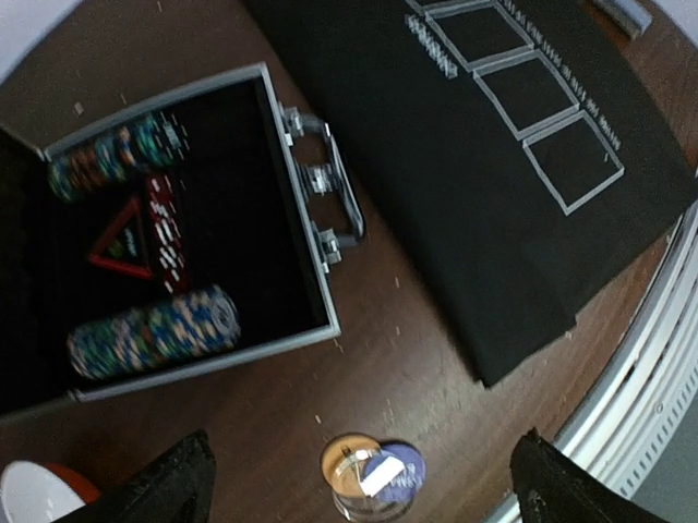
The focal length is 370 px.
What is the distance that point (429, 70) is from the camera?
0.283 m

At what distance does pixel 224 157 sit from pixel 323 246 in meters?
0.107

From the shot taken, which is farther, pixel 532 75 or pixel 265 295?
pixel 532 75

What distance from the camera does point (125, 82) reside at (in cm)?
26.8

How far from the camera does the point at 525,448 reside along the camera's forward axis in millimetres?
86

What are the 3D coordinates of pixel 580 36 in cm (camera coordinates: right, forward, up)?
(25.5, 31.0, 27.2)

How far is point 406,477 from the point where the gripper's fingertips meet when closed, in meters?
0.182

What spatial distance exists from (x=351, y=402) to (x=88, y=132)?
300mm

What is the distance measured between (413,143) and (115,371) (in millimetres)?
277

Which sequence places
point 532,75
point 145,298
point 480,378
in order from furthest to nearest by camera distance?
point 532,75 > point 480,378 > point 145,298

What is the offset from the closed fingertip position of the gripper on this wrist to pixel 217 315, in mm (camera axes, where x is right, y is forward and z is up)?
(-92, 128, 24)

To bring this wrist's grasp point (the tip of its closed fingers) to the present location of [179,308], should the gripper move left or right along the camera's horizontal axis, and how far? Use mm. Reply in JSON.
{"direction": "left", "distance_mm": 115}

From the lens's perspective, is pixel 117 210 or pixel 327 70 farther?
pixel 327 70

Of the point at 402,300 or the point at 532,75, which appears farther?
the point at 532,75

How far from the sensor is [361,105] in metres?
0.272

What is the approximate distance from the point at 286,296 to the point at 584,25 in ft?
1.477

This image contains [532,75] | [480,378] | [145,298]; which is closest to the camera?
[145,298]

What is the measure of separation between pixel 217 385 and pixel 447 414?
0.567ft

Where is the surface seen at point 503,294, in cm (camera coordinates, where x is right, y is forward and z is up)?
(10.9, 26.4, -1.7)

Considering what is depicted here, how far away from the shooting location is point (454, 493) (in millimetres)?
251

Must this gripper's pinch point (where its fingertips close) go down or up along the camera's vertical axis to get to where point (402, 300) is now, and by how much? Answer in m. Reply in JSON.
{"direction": "up", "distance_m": 0.032}

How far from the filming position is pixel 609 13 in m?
0.318

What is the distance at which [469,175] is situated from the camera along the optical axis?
274mm

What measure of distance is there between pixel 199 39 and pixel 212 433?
34.6 centimetres

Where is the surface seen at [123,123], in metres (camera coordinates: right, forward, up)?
(-0.186, 0.232, 0.117)

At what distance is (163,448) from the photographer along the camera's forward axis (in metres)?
0.237

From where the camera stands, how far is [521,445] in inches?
3.48
